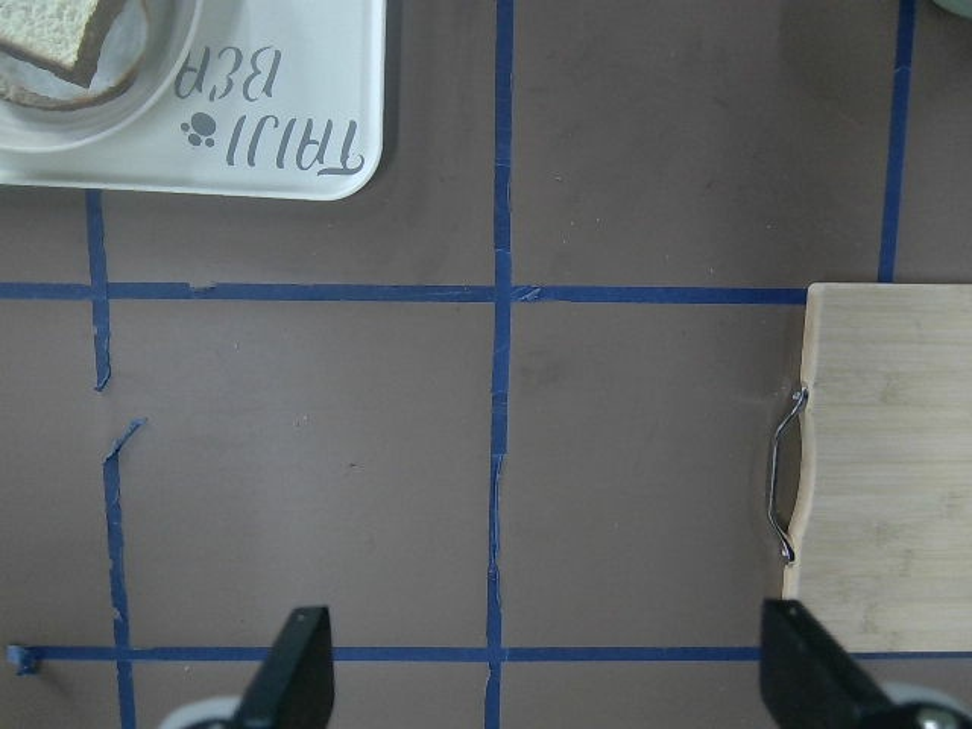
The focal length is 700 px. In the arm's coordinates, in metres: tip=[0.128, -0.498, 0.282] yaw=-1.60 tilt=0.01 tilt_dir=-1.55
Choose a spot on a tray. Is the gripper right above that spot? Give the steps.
Tray: at (271, 110)
Going straight down, the gripper lands at: (504, 415)
Error right in the image ≈ -0.135 m
Error up in the image ≈ 0.185 m
Image right, in the arm's axes = (cos(yaw), sin(yaw)) = (cos(-1.60), sin(-1.60)) = (-0.029, -1.000)
Image up, in the arm's axes = (-sin(yaw), cos(yaw)) = (1.000, -0.029)
Move = error right × image right + error up × image up = -0.135 × (-0.029, -1.000) + 0.185 × (1.000, -0.029) = (0.189, 0.130) m
New position = tip + move = (0.128, -0.498) + (0.189, 0.130) = (0.317, -0.368) m
Length of the move = √(0.189² + 0.130²) = 0.229 m
Lined up (within 0.02 m)? 0.229 ≥ 0.02, so no
